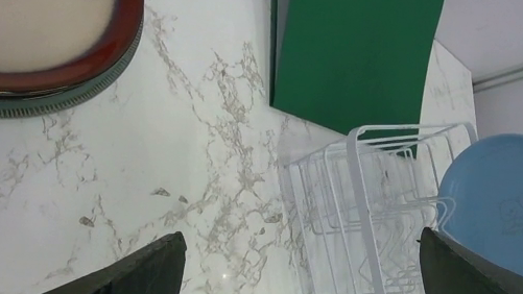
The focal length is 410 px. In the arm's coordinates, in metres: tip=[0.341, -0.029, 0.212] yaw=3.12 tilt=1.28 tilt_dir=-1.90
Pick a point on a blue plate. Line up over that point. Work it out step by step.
Blue plate: pixel (518, 190)
Where the gripper would land: (94, 267)
Offset right in the picture ≈ 0.413 m
Offset up in the picture ≈ 0.105 m
Picture right, in the arm's axes = (cos(yaw), sin(yaw)) = (cos(3.12), sin(3.12)) = (-1.000, 0.022)
Picture up, in the arm's axes = (-sin(yaw), cos(yaw)) = (-0.022, -1.000)
Move = offset right × picture right + offset up × picture up = 0.413 × (-1.000, 0.022) + 0.105 × (-0.022, -1.000) = (-0.415, -0.096) m
New position = tip + move = (0.341, -0.029) + (-0.415, -0.096) = (-0.074, -0.125) m
Distance to move = √((-0.415)² + (-0.096)²) = 0.426 m
Lined up before the move (within 0.02 m)? 0.426 ≥ 0.02, so no
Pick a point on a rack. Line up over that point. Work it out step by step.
Rack: pixel (364, 198)
Where the gripper would land: (94, 267)
Offset right in the picture ≈ 0.177 m
Offset up in the picture ≈ 0.063 m
Picture right, in the arm's axes = (cos(yaw), sin(yaw)) = (cos(3.12), sin(3.12)) = (-1.000, 0.022)
Picture up, in the arm's axes = (-sin(yaw), cos(yaw)) = (-0.022, -1.000)
Move = offset right × picture right + offset up × picture up = 0.177 × (-1.000, 0.022) + 0.063 × (-0.022, -1.000) = (-0.178, -0.059) m
New position = tip + move = (0.341, -0.029) + (-0.178, -0.059) = (0.163, -0.088) m
Distance to move = √((-0.178)² + (-0.059)²) = 0.188 m
Lined up before the move (within 0.02 m)? 0.188 ≥ 0.02, so no
